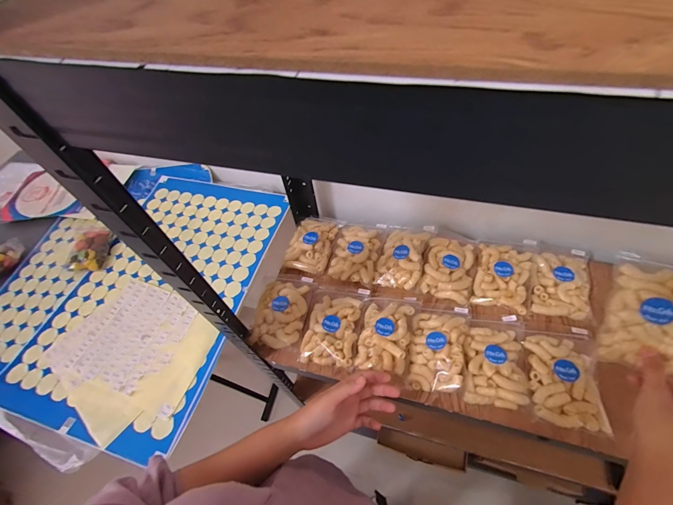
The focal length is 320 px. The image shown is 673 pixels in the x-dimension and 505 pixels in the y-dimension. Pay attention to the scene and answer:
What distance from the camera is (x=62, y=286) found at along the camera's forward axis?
1.956ft

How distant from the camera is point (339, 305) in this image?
1.749 ft

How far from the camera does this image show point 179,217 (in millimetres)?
675

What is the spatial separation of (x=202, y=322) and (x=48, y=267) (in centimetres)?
37.8

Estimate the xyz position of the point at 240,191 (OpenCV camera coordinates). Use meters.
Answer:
(-0.210, -0.133, 0.699)

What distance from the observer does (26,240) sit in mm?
686

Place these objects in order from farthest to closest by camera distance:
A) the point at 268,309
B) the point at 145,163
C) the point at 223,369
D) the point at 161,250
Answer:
1. the point at 223,369
2. the point at 145,163
3. the point at 268,309
4. the point at 161,250

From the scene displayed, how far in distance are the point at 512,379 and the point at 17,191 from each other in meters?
1.120

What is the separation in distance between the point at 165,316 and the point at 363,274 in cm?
33.7

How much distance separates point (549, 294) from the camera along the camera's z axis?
503mm

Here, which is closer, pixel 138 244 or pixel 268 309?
pixel 138 244

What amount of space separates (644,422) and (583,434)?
0.359 ft

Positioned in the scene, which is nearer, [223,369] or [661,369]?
[661,369]

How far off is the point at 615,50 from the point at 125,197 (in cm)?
30.0

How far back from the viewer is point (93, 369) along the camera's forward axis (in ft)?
1.598

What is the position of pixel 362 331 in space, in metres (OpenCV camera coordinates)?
(0.041, 0.124, 0.496)

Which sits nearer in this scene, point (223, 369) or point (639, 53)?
point (639, 53)

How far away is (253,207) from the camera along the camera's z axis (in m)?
0.665

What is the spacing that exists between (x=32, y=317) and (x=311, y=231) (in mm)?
517

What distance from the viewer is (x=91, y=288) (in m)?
0.585

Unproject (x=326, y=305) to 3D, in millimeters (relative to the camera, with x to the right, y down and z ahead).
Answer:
(-18, 90, 543)

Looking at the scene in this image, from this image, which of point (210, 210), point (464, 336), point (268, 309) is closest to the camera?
point (464, 336)

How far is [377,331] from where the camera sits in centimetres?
47.9
